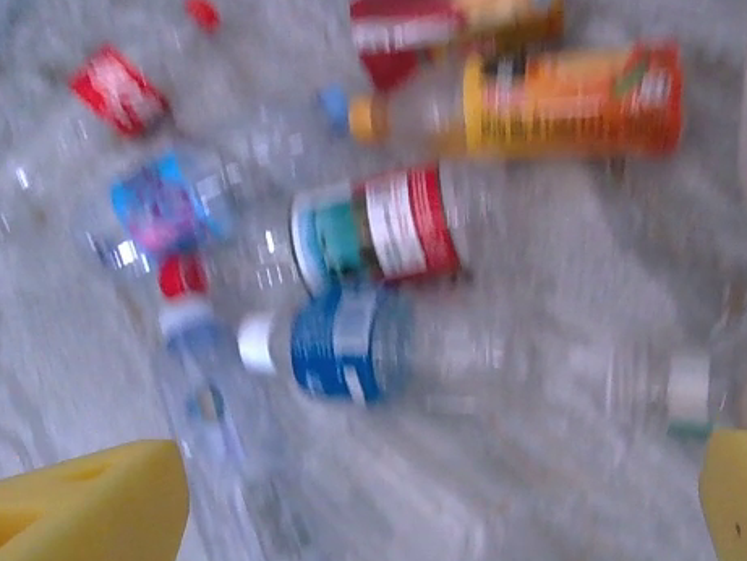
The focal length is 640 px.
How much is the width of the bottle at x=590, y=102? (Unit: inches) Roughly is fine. Roughly 2 inches
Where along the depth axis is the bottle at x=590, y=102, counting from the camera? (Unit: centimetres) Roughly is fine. Roughly 35 centimetres
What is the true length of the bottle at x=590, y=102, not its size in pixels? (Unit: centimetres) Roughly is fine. Roughly 22 centimetres
